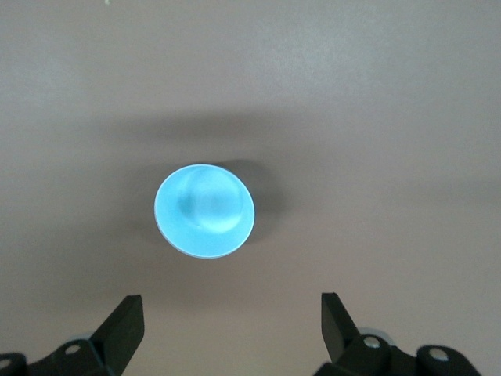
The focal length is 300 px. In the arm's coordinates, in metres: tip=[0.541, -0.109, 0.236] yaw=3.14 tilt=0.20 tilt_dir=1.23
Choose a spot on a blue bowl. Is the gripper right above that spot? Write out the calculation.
Blue bowl: pixel (204, 205)
Where the gripper would land: (254, 179)
Offset right in the picture: about -0.066 m
Offset up in the picture: about -0.034 m
Picture right, in the arm's axes = (cos(yaw), sin(yaw)) = (cos(3.14), sin(3.14)) = (-1.000, 0.002)
Picture up, in the arm's axes = (-sin(yaw), cos(yaw)) = (-0.002, -1.000)
Move = offset right * picture right + offset up * picture up = -0.066 * (-1.000, 0.002) + (-0.034) * (-0.002, -1.000) = (0.066, 0.034) m
New position = tip + move = (0.541, -0.109) + (0.066, 0.034) = (0.607, -0.075) m
Length of the move = sqrt(0.066^2 + 0.034^2) = 0.074 m
Lined up (within 0.02 m)? 0.074 >= 0.02, so no
